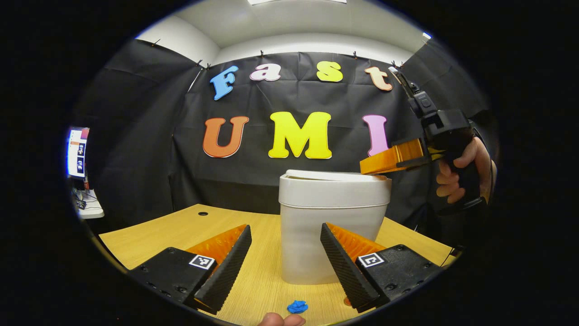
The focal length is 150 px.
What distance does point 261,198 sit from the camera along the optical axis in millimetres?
726

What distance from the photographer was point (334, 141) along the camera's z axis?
69.7 centimetres

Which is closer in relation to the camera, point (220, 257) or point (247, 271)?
point (220, 257)

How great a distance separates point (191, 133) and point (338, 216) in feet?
3.053

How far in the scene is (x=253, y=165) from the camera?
74.4 centimetres

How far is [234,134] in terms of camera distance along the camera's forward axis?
2.515 feet

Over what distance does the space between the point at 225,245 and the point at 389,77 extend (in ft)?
3.904

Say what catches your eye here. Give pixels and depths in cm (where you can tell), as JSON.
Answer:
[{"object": "small blue crumpled paper", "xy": [297, 307]}, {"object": "garbage bin", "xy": [307, 238], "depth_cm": 19.3}, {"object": "wooden counter", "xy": [181, 228], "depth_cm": 38.5}, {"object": "bin lid", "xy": [337, 175]}]

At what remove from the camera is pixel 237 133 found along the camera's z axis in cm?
76.5

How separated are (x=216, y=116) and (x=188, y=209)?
650 millimetres

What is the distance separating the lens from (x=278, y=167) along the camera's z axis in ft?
2.405

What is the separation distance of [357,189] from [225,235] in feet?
0.568

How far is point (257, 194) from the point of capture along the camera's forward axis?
28.56 inches

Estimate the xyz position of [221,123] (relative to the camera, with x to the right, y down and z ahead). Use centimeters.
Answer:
(-39.4, -28.4, 77.2)

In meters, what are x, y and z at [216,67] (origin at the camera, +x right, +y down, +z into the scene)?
(-0.574, -0.897, 0.807)

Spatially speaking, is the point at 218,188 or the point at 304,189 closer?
the point at 304,189

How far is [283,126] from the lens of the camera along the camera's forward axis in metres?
0.741

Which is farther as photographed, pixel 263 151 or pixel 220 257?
pixel 263 151
